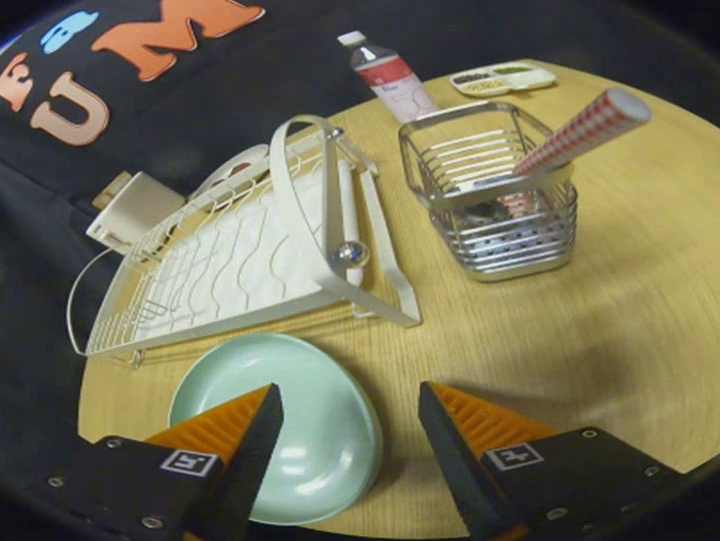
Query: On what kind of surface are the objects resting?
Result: A light wooden tabletop
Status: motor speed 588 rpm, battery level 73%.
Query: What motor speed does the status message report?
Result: 588 rpm
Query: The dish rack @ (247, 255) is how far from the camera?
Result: 37.8 centimeters.
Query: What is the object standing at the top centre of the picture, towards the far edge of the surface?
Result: A bottle with a red label
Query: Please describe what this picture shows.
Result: A two-fingered gripper is positioned above a wooden table holding a pale green dish, a white dish rack, a metal basket with a red-and-white patterned handle sticking out, and a bottle, with a dark backdrop behind.
